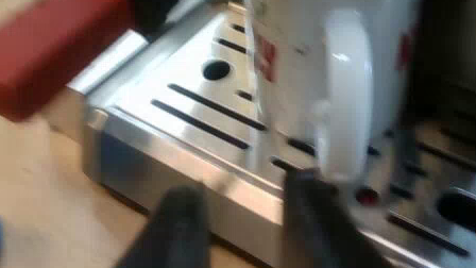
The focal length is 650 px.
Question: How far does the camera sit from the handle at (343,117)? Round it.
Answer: 10 in

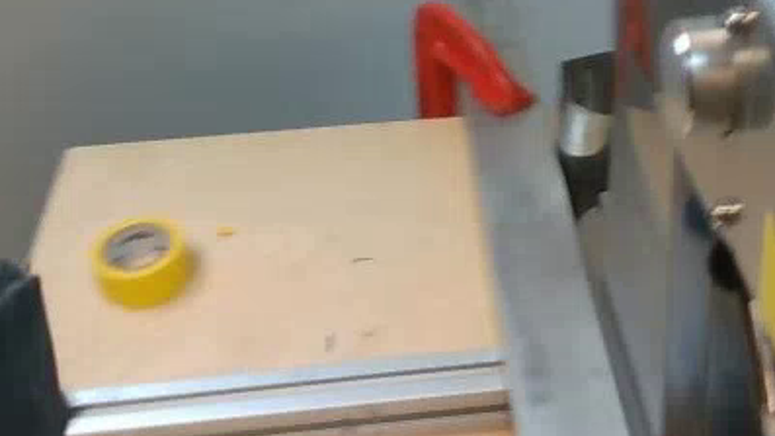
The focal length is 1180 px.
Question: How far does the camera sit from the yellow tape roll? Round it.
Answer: 28 in

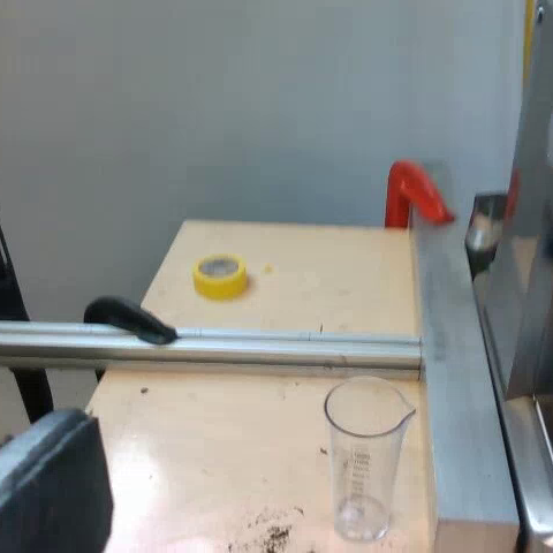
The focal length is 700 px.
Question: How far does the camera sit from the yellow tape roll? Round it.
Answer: 29 in

